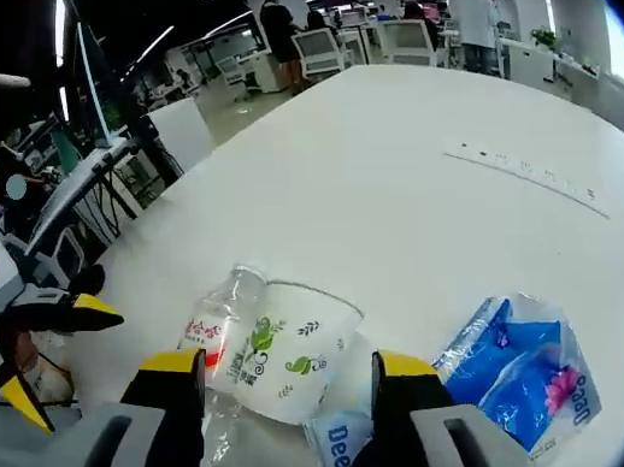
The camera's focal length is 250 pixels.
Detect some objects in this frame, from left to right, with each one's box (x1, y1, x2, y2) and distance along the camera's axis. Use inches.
clear plastic bottle: [179, 265, 266, 394]; 6.4 in
white office chair: [217, 57, 247, 100]; 144.7 in
white paper cup: [235, 282, 364, 424]; 5.2 in
white office chair: [292, 28, 353, 78]; 80.7 in

